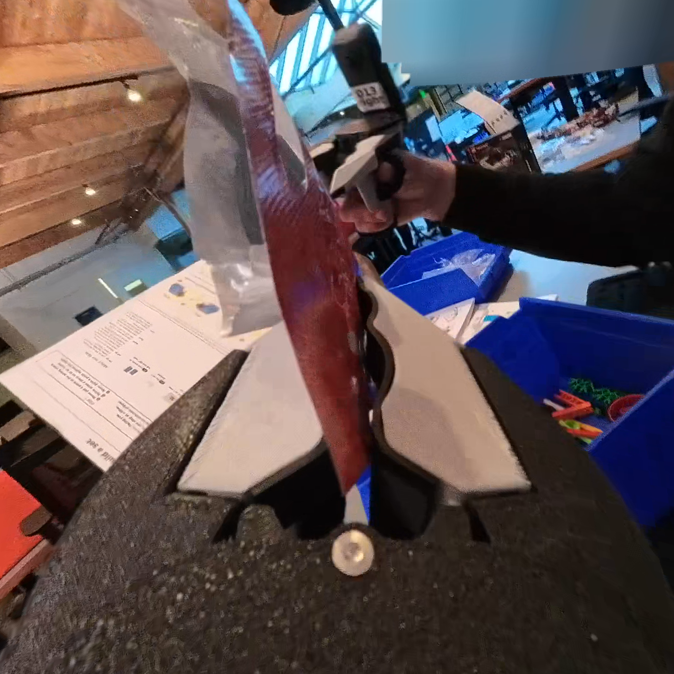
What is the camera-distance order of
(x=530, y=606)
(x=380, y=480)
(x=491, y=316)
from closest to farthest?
(x=530, y=606) → (x=380, y=480) → (x=491, y=316)

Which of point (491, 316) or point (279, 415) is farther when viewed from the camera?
point (491, 316)

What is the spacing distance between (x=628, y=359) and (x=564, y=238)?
17.8 centimetres

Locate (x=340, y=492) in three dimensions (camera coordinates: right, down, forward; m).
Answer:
(0.001, 0.034, 0.082)

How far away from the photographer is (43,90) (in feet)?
12.056

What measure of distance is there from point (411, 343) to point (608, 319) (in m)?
0.295

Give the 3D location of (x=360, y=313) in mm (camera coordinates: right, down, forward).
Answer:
(7, -7, 110)

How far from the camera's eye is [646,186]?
359 mm

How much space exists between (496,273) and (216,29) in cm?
73.2

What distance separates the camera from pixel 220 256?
0.090m

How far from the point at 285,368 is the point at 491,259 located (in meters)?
0.720

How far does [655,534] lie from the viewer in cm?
25.3

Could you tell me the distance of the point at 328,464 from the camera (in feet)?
0.238

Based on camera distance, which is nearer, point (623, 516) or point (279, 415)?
point (623, 516)

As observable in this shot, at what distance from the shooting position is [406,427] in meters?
0.074

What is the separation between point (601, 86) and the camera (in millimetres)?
2621

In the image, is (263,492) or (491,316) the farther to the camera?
(491,316)

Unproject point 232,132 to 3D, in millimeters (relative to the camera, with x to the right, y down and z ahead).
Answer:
(-21, -42, 74)

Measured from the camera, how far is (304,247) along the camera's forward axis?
0.077m

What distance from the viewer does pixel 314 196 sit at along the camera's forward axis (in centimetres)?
8.6

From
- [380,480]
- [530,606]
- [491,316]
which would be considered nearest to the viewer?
[530,606]

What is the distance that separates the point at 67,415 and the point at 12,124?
5048mm

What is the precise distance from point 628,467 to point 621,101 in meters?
2.630
